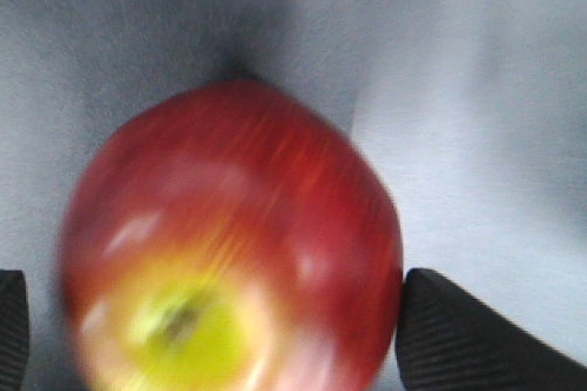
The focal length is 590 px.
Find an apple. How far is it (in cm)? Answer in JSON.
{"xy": [232, 241], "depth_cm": 10.1}
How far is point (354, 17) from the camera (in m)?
0.158
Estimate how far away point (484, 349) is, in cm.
9.1
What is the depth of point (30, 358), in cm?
21.0
